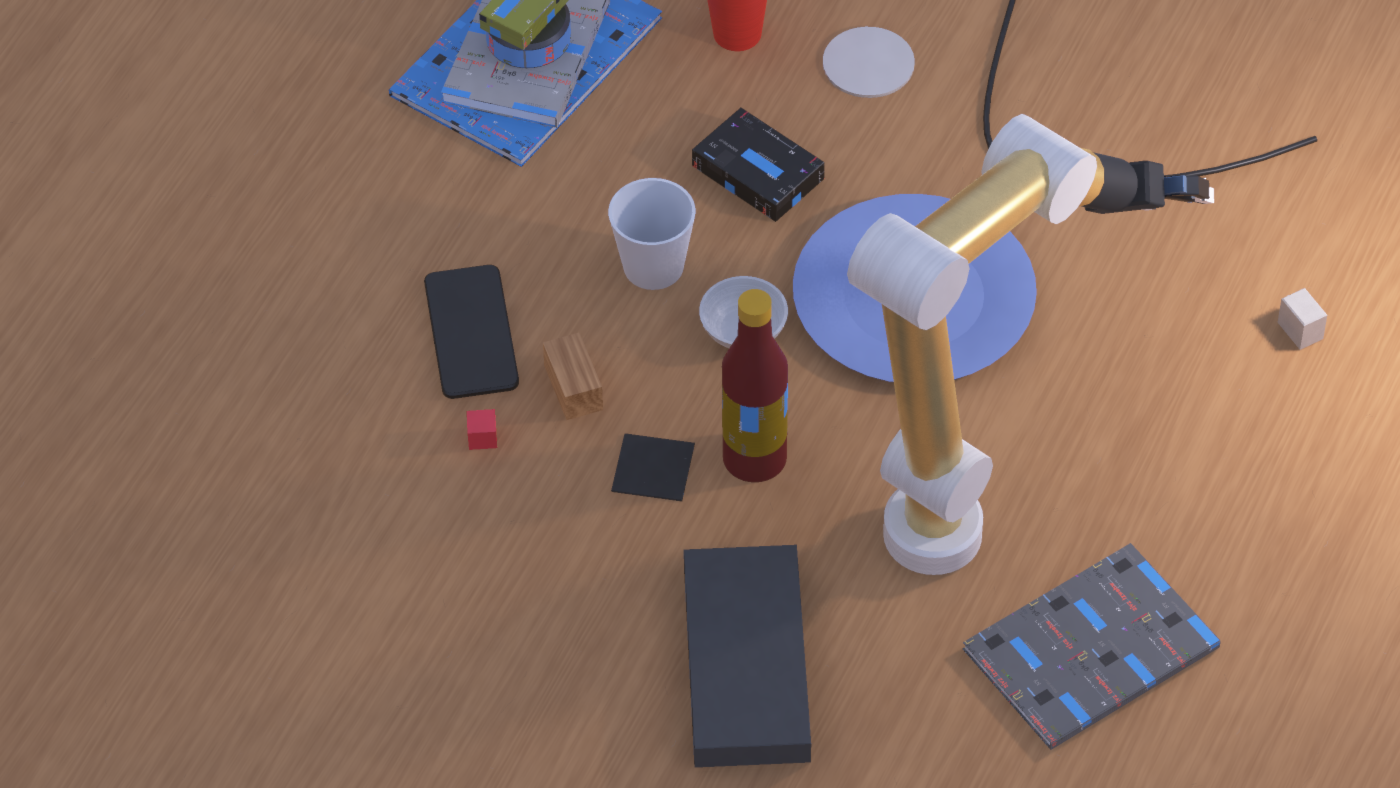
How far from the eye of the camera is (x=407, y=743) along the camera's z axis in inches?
145.94

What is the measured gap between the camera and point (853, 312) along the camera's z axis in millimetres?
3992

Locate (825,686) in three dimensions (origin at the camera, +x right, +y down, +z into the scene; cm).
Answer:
(11.2, 26.2, 373.9)

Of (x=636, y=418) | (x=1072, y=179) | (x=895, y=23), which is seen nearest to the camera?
(x=1072, y=179)

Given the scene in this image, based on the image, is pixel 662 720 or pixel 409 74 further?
pixel 409 74

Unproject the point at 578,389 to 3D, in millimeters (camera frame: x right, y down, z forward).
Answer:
(-113, -4, 3899)

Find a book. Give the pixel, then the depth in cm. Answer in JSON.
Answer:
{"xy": [1091, 645], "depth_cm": 374.9}

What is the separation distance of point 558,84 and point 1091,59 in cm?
53.6

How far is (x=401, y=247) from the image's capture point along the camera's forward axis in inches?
159.51

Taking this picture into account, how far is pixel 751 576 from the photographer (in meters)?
3.773

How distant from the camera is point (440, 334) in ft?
13.043

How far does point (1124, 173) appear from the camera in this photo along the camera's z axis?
3.743 meters

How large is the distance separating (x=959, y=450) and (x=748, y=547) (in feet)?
0.741

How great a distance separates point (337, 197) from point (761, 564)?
0.620 meters

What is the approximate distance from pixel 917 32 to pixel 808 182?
0.788 ft

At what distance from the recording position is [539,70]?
415.4cm

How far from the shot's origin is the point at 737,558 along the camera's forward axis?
12.420 feet

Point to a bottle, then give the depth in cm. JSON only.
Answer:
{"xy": [754, 394], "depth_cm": 376.9}

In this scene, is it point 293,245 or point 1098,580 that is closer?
point 1098,580
